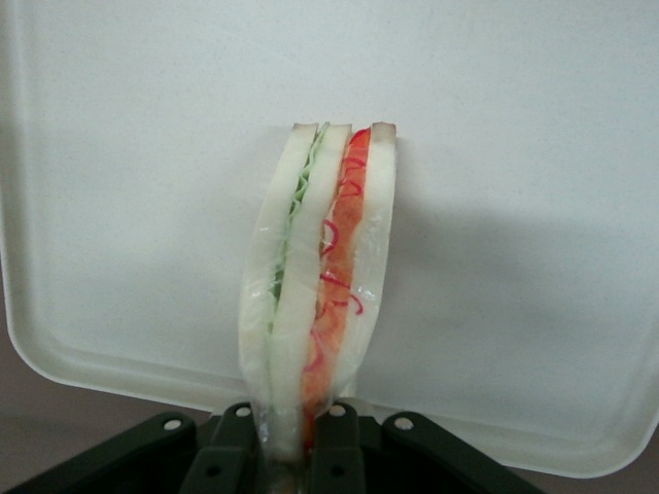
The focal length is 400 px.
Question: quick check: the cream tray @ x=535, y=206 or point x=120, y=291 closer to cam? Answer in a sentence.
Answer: Between the cream tray @ x=535, y=206 and point x=120, y=291, the lens is nearest to the cream tray @ x=535, y=206.

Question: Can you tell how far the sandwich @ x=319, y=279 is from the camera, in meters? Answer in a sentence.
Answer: Looking through the camera, the sandwich @ x=319, y=279 is about 0.134 m away.

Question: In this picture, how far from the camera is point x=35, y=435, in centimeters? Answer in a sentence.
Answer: Relative to the camera, point x=35, y=435 sits at a depth of 27.4 cm.

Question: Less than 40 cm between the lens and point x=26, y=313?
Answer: yes

